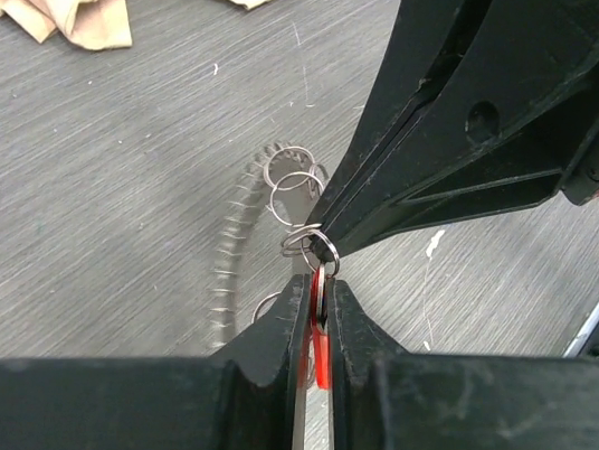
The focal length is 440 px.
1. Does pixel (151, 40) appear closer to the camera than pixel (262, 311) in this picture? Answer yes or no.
No.
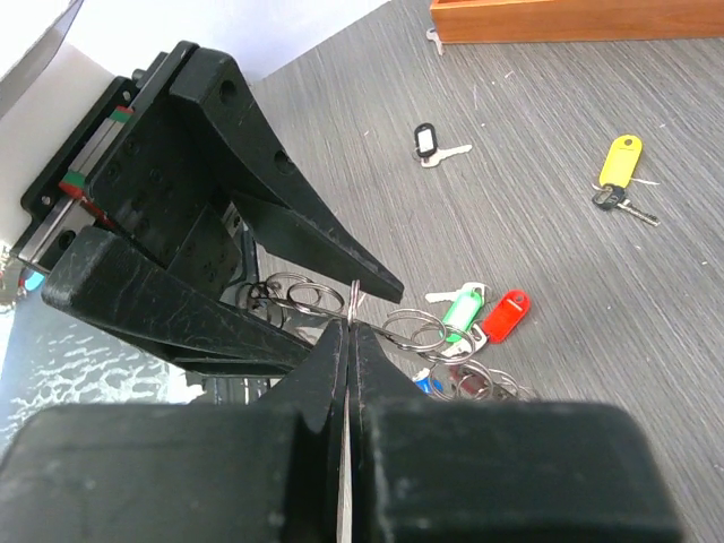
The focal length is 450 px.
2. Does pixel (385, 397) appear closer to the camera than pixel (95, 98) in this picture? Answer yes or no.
Yes.
